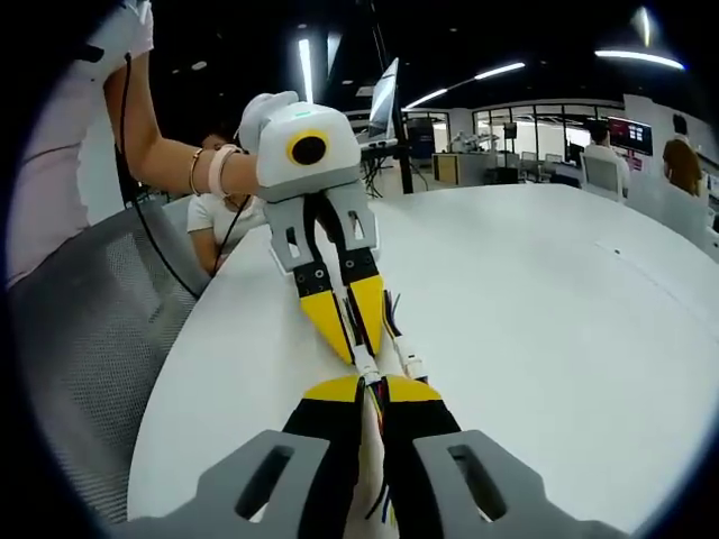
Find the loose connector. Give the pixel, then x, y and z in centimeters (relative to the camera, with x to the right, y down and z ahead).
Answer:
[411,365], at (2.7, 5.6, 13.5)

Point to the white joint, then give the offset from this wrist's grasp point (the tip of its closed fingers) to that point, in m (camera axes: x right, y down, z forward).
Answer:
(365, 365), offset (-0.012, -0.001, 0.005)

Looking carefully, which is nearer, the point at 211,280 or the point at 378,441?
the point at 378,441

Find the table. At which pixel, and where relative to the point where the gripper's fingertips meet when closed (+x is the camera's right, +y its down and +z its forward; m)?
(562, 316), offset (0.151, -0.020, 0.019)

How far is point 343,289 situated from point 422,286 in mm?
78

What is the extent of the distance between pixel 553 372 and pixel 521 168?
5.690 m

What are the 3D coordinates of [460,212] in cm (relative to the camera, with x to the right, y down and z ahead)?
(17.5, -11.6, 41.6)

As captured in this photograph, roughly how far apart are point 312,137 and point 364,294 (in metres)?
0.105

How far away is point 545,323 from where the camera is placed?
5.73 inches

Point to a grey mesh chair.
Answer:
(91, 336)

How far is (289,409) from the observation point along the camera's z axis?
122mm

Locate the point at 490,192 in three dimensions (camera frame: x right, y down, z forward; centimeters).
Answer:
(33.9, -22.5, 56.7)

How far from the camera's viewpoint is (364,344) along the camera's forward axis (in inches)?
5.70

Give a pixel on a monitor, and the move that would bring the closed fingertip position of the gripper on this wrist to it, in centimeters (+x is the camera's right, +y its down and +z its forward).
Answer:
(382, 101), offset (3.4, -57.6, 45.0)

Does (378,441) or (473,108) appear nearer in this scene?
(378,441)

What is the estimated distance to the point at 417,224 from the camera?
1.266ft

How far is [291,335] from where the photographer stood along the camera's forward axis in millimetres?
184

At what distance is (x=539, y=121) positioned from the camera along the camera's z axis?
3597 millimetres

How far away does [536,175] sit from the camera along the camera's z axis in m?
3.828

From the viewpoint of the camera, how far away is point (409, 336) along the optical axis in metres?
0.167

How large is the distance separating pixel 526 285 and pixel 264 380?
0.239 meters

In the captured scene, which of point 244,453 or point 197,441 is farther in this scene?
point 197,441
